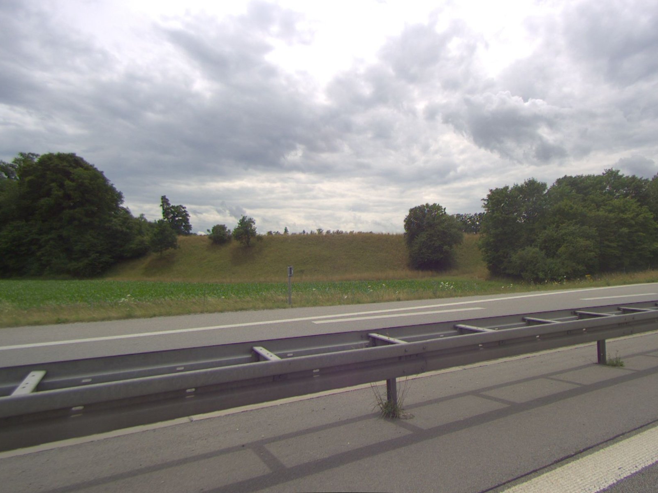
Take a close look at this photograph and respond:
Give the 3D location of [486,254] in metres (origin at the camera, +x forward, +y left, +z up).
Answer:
(61.92, -24.59, -1.19)

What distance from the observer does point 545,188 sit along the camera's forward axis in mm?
63546

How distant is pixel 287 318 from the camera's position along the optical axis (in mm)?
10135

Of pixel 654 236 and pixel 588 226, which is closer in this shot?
pixel 588 226

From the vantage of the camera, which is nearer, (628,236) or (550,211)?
(628,236)

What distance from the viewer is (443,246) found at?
239 feet

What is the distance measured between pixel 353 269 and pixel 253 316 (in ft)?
215

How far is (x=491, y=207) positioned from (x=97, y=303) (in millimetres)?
55162

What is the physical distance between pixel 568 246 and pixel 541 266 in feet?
13.2

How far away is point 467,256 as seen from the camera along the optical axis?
78044 millimetres

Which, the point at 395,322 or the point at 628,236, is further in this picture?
the point at 628,236

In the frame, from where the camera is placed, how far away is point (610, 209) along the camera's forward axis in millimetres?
56660

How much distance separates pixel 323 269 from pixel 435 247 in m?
21.4

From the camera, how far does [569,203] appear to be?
57732 millimetres

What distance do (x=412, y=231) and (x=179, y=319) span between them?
70294 millimetres

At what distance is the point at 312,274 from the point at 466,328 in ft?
229

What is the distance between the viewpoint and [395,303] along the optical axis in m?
13.0

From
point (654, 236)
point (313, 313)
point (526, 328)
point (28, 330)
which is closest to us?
point (526, 328)

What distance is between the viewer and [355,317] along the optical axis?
33.9 feet

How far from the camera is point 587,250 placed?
50.0 meters

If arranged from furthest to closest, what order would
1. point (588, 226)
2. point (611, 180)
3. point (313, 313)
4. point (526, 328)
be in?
point (611, 180) > point (588, 226) > point (313, 313) > point (526, 328)

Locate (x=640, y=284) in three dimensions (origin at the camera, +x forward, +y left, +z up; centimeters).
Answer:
(2096, -1672, -198)

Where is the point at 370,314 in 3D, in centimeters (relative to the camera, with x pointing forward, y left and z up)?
(1086, -112, -177)
